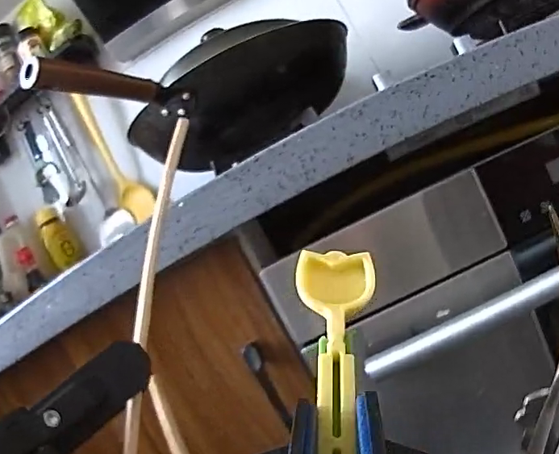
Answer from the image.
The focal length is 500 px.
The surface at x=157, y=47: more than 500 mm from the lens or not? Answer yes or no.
yes

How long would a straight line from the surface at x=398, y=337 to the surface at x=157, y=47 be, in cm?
85.8 cm

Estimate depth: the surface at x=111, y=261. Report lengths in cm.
41.5 cm

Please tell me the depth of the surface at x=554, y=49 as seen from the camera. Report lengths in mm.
336 mm

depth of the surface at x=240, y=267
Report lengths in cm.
42.7 cm

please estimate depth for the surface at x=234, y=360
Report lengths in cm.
43.6 cm

